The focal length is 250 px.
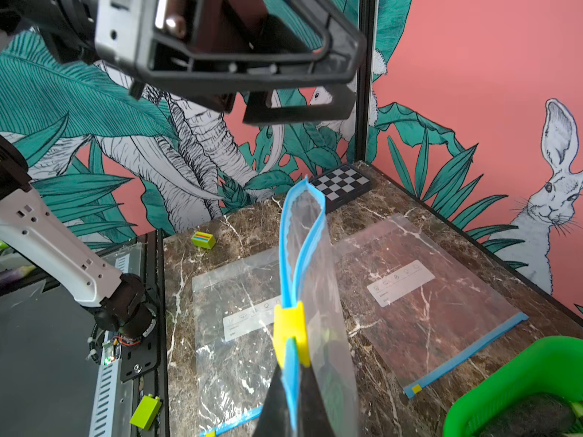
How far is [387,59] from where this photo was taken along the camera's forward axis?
0.67 metres

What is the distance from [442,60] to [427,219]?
0.34 meters

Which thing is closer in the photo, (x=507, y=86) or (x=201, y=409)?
(x=201, y=409)

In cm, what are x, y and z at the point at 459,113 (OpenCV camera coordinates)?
(36.6, -21.2, 54.0)

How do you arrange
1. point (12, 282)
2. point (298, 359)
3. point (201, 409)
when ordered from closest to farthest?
1. point (298, 359)
2. point (201, 409)
3. point (12, 282)

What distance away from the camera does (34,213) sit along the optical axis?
0.34 meters

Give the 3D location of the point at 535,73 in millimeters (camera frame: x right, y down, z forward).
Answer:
(399, -221, 408)

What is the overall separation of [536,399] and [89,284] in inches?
27.09

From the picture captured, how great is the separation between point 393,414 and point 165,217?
72.7cm

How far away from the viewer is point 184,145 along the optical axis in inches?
26.26

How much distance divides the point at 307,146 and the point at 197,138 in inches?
13.43

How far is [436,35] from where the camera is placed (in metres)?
0.53

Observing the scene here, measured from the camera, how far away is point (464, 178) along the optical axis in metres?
0.57

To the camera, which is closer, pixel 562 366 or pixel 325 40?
pixel 325 40

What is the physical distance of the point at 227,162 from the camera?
29.10 inches

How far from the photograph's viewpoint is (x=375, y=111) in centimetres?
77.5

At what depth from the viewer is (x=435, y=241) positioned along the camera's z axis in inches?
23.15
